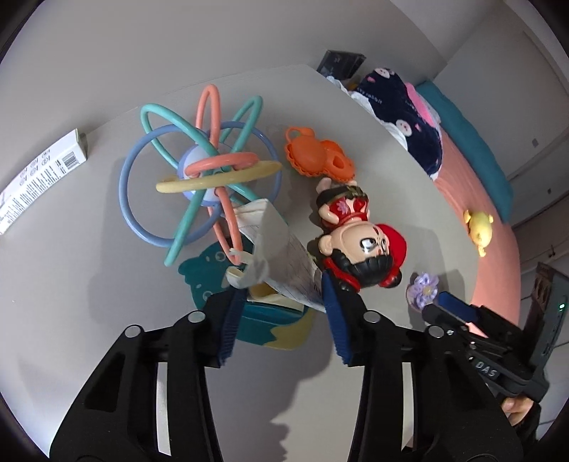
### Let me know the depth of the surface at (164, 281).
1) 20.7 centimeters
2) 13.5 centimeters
2) 13.5 centimeters

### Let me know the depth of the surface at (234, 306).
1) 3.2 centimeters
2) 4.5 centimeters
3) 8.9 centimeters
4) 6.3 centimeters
3) 8.9 centimeters

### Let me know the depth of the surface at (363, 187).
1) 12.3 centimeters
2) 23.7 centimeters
2) 23.7 centimeters

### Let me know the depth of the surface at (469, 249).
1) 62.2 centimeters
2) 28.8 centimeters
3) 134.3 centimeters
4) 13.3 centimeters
2) 28.8 centimeters

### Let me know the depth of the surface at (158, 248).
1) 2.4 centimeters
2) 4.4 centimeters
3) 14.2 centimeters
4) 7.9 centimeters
3) 14.2 centimeters

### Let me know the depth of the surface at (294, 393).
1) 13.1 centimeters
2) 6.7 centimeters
1) 13.1 centimeters

